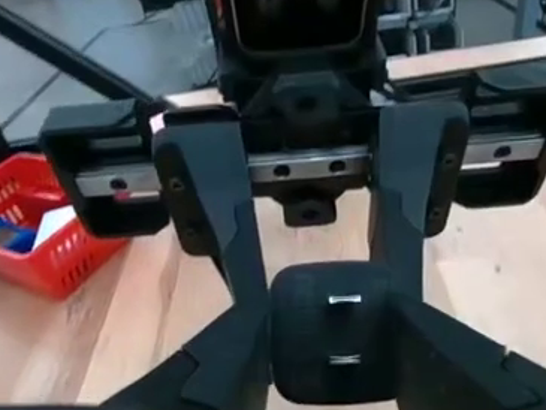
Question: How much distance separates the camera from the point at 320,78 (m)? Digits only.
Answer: 0.169

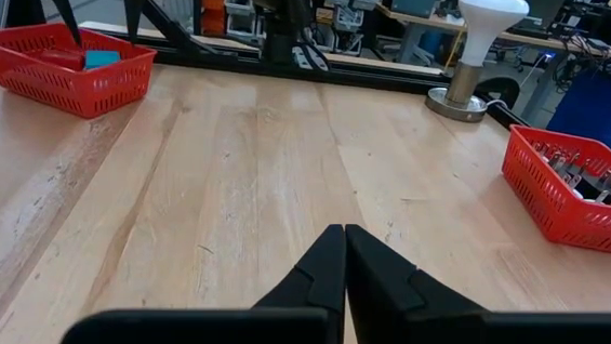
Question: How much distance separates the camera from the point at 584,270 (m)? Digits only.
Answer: 0.300

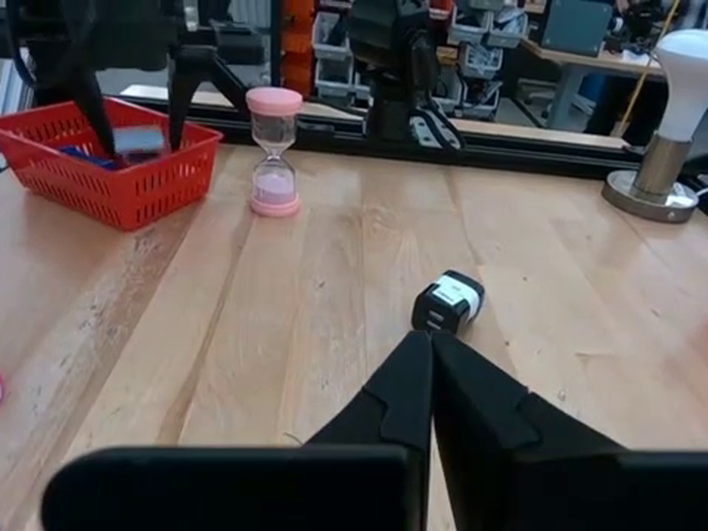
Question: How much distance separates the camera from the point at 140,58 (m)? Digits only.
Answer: 0.293

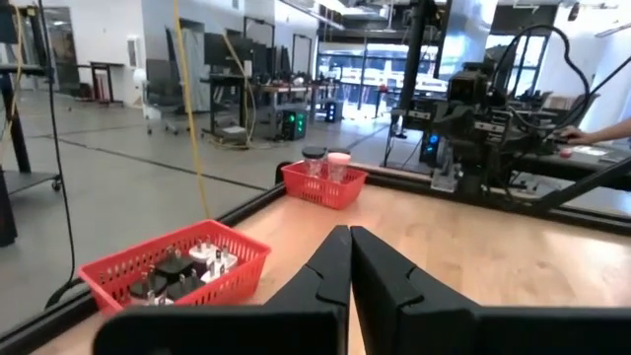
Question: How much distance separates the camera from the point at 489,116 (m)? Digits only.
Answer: 0.539

